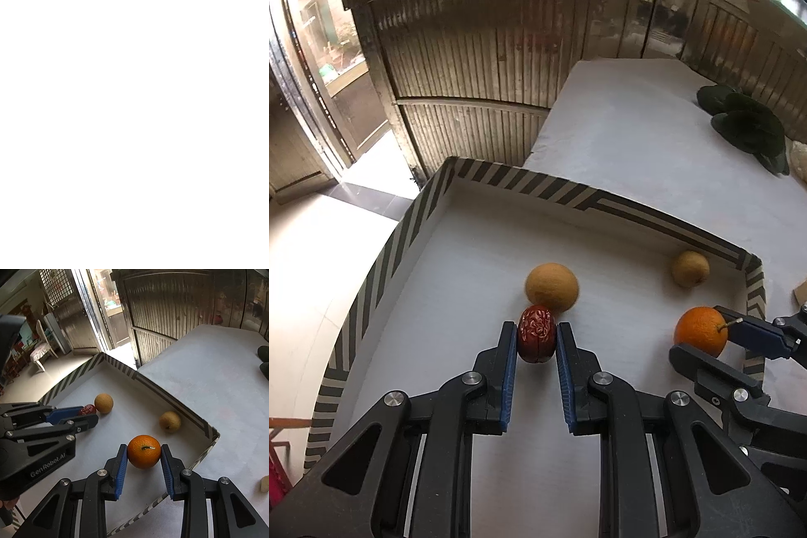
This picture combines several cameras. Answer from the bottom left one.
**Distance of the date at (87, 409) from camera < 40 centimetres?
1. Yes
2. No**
1

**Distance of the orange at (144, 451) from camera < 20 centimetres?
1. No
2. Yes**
2

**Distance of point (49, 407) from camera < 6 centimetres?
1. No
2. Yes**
1

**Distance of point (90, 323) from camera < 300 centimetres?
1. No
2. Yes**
2

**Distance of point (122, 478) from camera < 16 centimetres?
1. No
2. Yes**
2

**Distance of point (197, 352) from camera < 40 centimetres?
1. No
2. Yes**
2

